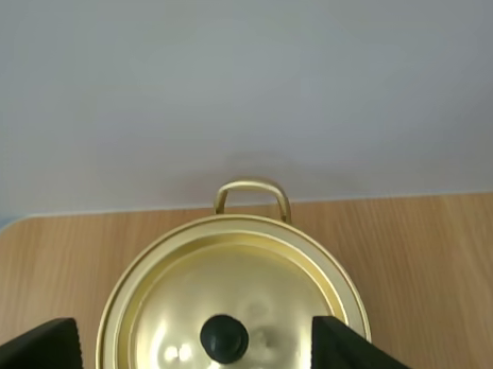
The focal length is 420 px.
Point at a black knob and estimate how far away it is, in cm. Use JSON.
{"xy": [224, 337], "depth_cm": 23.1}
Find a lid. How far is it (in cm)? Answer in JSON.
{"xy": [203, 358], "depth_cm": 25.1}
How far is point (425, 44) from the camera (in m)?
0.204
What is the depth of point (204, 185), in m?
0.343
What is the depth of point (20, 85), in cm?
23.0
